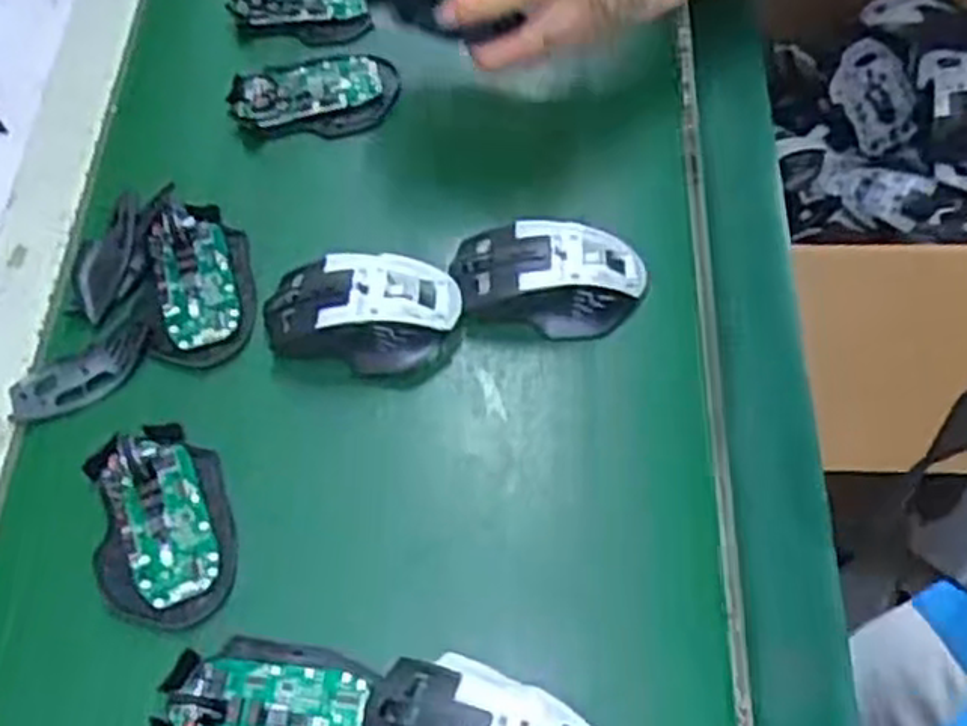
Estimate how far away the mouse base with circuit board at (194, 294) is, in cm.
62.3
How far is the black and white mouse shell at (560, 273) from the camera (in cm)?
61.2
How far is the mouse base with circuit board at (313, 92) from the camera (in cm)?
69.8
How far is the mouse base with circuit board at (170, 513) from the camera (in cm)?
54.6
